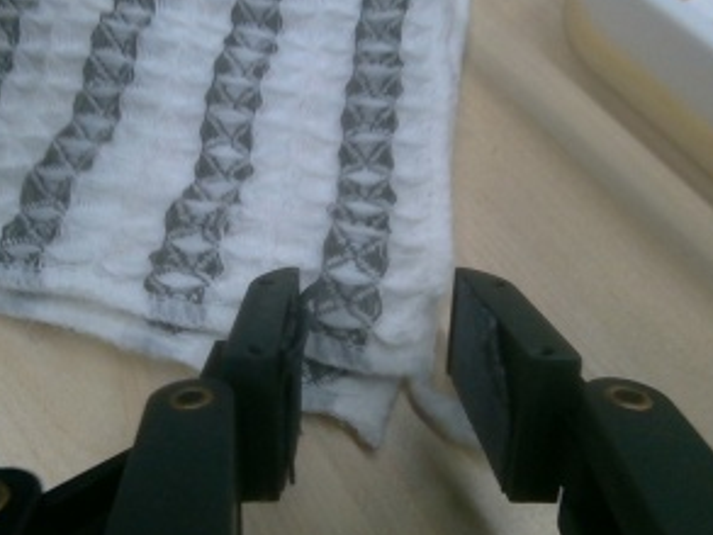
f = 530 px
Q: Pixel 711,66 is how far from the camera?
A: 125 millimetres
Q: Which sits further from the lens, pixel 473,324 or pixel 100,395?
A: pixel 100,395
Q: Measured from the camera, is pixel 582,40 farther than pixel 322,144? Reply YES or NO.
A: YES
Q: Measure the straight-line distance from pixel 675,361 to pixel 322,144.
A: 92 millimetres
